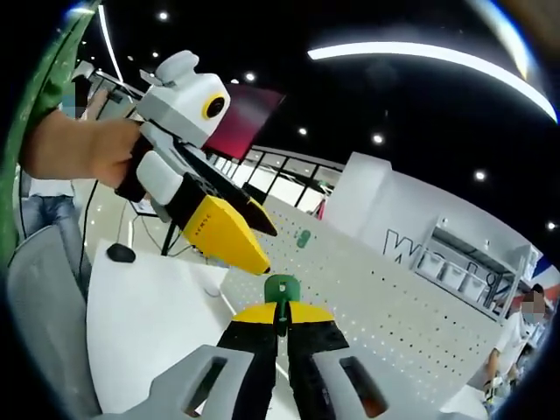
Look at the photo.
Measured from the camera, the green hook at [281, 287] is 0.4 ft away.
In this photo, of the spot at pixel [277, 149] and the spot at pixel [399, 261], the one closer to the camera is the spot at pixel [399, 261].
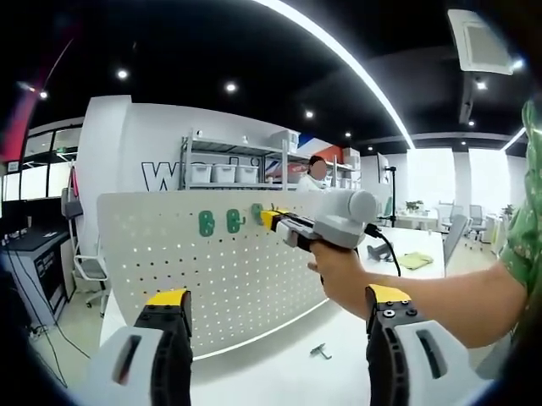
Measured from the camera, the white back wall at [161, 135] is 6.8 ft away.
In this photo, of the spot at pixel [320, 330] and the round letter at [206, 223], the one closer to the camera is the round letter at [206, 223].
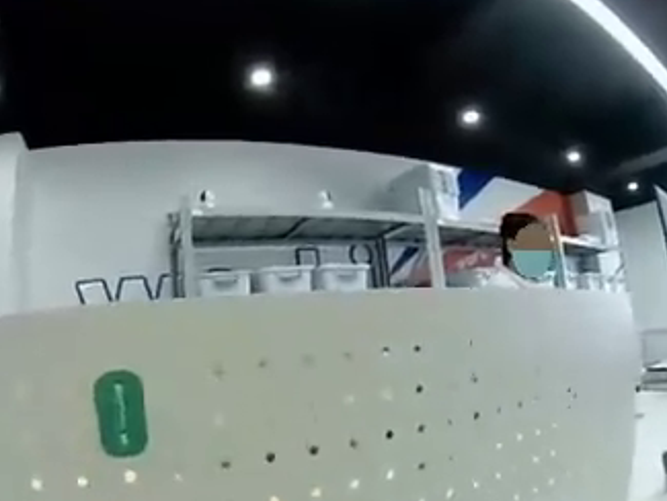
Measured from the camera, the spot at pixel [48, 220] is 7.4 ft away.
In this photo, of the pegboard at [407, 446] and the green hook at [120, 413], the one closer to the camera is the green hook.
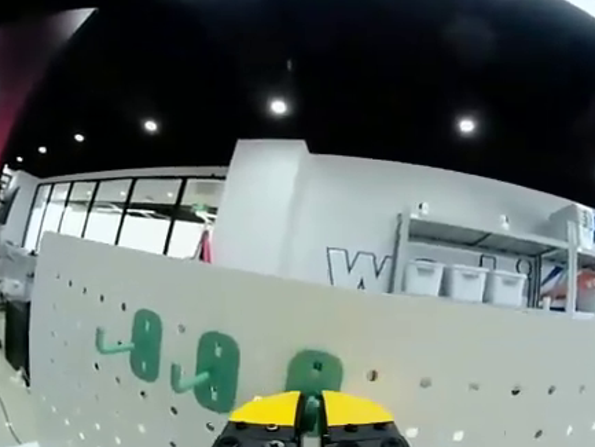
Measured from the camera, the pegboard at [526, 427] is 0.3 ft away.
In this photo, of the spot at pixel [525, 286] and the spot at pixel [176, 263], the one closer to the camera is the spot at pixel [176, 263].
